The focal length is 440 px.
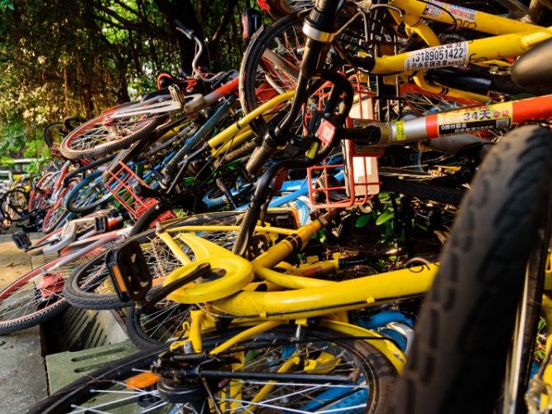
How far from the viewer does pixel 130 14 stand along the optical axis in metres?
9.88

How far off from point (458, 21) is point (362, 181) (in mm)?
1008

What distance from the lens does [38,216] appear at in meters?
7.68

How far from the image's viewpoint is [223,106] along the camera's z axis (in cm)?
403

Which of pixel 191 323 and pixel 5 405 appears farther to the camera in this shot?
pixel 5 405

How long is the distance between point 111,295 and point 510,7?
10.5 feet

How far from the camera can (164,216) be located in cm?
384

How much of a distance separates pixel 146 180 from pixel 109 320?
5.02 feet

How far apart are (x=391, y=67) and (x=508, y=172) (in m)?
1.84

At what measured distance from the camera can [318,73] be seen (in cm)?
186

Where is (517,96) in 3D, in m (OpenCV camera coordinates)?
(1.44, -0.66, 2.68)

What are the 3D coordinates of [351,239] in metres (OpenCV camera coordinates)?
(0.62, 0.27, 3.70)

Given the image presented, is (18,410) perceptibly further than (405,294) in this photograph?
Yes

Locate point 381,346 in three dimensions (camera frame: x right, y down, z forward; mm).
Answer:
(328, 436, 1394)

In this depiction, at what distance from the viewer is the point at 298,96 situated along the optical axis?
1860 millimetres

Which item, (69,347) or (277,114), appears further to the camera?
(69,347)

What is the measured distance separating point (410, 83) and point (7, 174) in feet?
72.4

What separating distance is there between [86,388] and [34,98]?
9820 millimetres

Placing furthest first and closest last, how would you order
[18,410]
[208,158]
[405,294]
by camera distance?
[208,158] > [18,410] > [405,294]

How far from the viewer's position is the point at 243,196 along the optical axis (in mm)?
3766

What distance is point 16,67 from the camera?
8640 millimetres

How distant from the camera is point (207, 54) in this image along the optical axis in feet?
20.9

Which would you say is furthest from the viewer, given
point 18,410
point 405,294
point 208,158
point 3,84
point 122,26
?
point 3,84
